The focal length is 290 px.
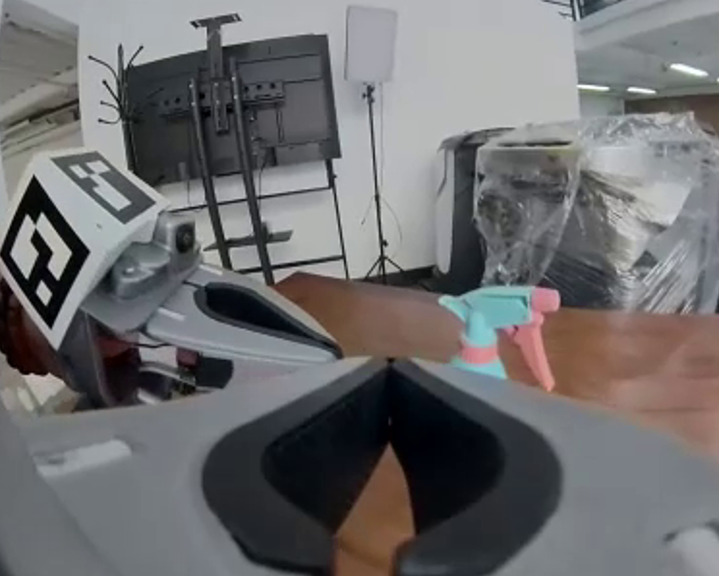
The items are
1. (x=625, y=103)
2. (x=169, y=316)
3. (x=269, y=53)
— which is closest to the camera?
(x=169, y=316)

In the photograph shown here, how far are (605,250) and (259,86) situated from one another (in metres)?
1.500

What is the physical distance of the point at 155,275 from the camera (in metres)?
0.144

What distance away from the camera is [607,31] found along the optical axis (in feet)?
6.632

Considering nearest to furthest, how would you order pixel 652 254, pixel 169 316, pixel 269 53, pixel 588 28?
pixel 169 316 < pixel 652 254 < pixel 269 53 < pixel 588 28

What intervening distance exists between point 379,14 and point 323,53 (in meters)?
0.356

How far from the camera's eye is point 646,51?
208.8 cm

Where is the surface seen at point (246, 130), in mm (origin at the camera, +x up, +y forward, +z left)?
(729, 1236, 568)

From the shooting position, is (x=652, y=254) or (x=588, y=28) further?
(x=588, y=28)

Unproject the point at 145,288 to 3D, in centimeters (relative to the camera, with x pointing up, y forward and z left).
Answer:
(-0.5, 13.8, 11.0)

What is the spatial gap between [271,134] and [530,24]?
2.078 m

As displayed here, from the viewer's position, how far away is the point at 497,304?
0.597 feet

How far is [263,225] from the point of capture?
1.550m

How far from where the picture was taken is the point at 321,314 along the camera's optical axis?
1.871ft

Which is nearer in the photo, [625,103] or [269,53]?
[269,53]

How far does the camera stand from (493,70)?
4.769 ft

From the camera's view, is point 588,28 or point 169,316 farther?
point 588,28

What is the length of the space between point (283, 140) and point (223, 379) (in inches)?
57.31

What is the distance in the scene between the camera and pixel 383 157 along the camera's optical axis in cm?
154.4

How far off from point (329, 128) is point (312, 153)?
6.38 inches

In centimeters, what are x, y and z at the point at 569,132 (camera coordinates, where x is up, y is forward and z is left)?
(32.1, 48.2, -46.4)

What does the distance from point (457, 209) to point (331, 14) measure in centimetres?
131.9

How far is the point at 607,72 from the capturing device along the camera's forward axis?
9.503 feet
